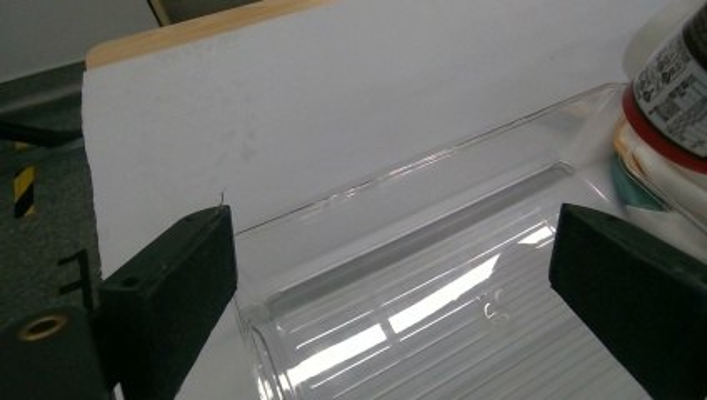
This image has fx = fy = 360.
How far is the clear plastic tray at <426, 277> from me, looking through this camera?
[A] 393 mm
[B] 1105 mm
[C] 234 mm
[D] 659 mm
[C] 234 mm
